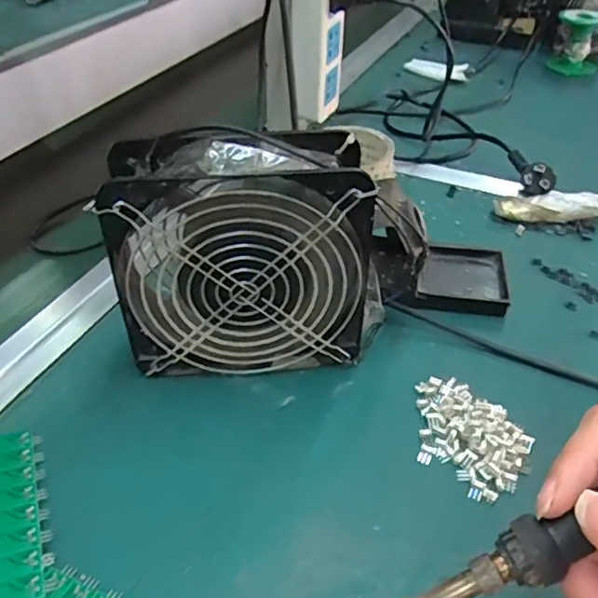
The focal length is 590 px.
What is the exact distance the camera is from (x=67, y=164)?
0.657m

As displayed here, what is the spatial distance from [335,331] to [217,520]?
0.134 metres

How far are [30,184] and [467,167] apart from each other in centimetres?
47.3

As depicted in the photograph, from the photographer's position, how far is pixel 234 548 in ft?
1.027

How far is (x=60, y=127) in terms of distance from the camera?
0.665 m

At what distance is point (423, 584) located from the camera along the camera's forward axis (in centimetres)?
29.3

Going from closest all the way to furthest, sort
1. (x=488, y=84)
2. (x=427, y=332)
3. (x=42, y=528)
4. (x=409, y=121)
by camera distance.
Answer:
1. (x=42, y=528)
2. (x=427, y=332)
3. (x=409, y=121)
4. (x=488, y=84)

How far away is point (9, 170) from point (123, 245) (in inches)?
14.99

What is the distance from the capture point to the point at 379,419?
0.372 metres

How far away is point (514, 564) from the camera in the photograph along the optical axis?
200 millimetres

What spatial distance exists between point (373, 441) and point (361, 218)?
0.445ft

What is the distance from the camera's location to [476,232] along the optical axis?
0.524 m

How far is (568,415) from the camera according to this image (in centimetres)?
37.5

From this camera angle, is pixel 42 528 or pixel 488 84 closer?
pixel 42 528

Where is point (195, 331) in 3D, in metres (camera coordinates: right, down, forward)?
(-0.065, 0.020, 0.368)

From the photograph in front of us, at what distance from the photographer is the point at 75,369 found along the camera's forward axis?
40.5 centimetres

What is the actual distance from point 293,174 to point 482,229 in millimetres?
276

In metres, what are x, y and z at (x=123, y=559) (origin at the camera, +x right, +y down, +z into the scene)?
(-0.090, 0.133, 0.302)

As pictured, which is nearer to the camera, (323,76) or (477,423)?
(477,423)

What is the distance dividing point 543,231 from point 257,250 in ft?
1.039

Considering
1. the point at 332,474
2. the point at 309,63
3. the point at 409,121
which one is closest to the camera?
the point at 332,474

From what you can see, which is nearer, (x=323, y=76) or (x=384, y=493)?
(x=384, y=493)

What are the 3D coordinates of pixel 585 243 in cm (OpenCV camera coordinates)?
(25.2, -4.9, 51.9)
